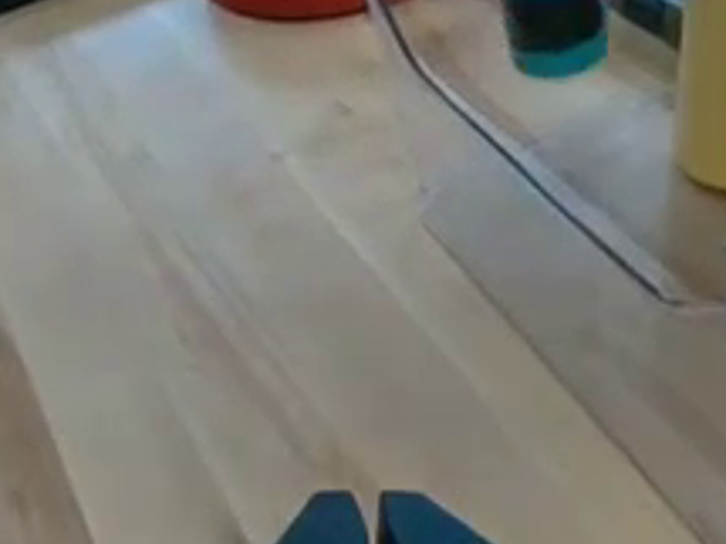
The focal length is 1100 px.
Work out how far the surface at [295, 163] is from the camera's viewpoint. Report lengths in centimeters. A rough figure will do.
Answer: 48 cm
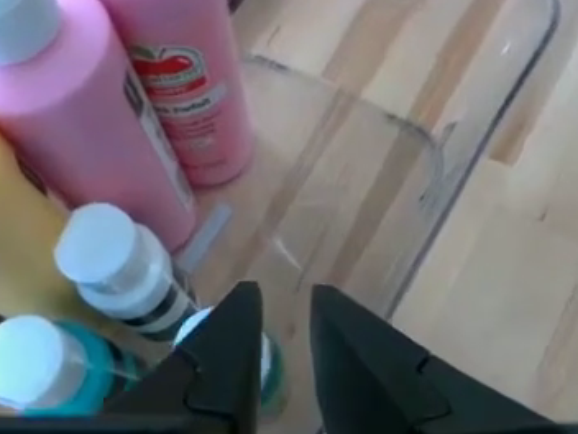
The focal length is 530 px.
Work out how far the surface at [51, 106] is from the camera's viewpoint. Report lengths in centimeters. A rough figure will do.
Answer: 14 cm
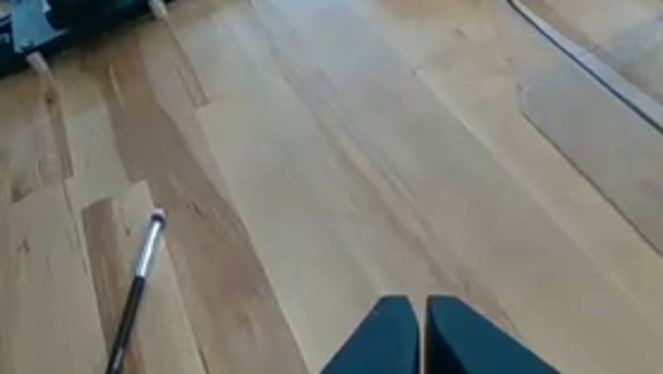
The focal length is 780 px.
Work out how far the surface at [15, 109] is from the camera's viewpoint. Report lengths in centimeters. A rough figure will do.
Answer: 60 cm
